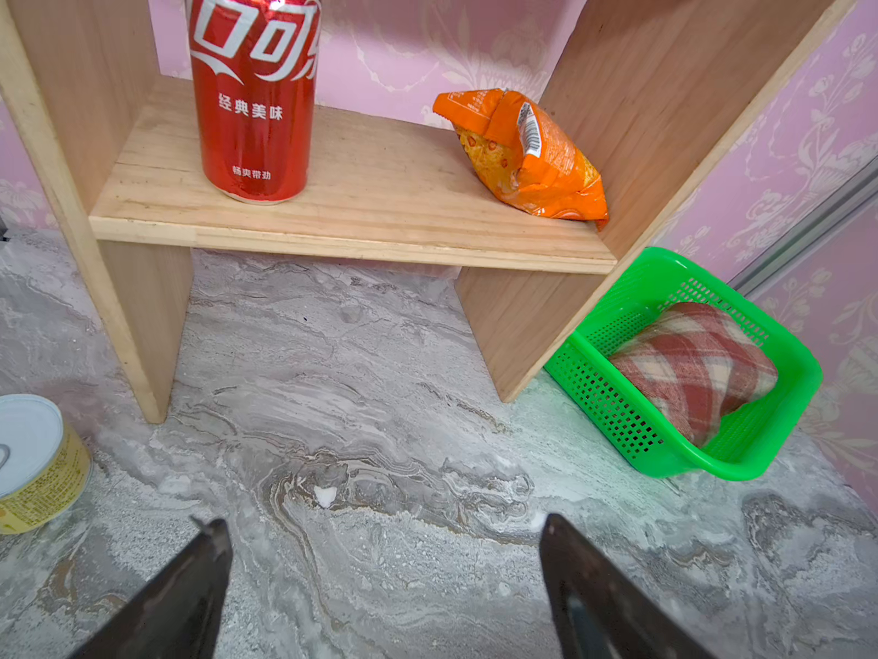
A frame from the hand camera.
Which is in closer range of the fingertips, the yellow tin near <3, 464> or the green basket near <600, 398>? Tell me briefly.
The yellow tin — that one's closer.
